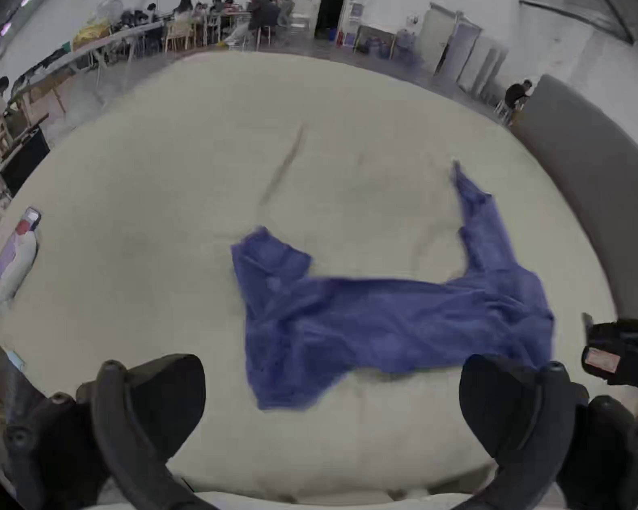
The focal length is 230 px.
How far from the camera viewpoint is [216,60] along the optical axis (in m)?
0.73

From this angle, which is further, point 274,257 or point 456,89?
point 456,89

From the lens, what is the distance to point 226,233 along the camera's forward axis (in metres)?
0.28

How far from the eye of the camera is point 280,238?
286mm

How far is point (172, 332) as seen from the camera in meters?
0.20

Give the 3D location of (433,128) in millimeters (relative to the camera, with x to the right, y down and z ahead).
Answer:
(359, -399, 593)

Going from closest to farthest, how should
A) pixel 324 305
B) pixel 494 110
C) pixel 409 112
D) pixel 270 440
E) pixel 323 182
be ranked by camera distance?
pixel 270 440 < pixel 324 305 < pixel 323 182 < pixel 409 112 < pixel 494 110

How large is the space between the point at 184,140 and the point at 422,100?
92.0 centimetres

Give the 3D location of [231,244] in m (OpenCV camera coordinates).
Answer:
(-0.108, -0.012, 0.270)

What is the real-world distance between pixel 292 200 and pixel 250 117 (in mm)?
277

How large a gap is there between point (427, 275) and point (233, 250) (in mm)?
255

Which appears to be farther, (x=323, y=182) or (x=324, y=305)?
(x=323, y=182)

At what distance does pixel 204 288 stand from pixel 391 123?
589 millimetres

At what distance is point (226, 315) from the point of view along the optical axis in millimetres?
227

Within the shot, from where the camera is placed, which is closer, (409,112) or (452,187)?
(452,187)

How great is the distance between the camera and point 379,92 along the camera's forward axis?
0.69 meters

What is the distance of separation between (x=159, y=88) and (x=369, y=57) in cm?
536.8

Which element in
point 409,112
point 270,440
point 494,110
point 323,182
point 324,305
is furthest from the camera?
point 494,110

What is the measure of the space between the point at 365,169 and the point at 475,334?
32.4 cm

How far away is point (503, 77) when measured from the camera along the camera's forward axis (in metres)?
3.82

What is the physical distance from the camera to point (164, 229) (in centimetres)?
26.3

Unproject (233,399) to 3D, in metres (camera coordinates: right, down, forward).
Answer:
(-0.083, 0.139, 0.186)

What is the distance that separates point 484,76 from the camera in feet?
11.68
